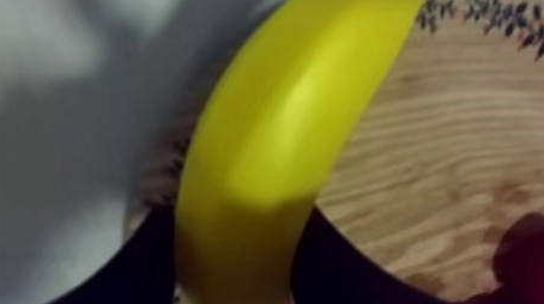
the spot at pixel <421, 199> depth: 24.3 centimetres.
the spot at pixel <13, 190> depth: 21.8 centimetres.
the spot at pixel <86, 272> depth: 23.6 centimetres.
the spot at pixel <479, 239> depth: 25.7 centimetres.
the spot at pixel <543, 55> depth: 21.9 centimetres.
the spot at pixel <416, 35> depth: 20.6 centimetres.
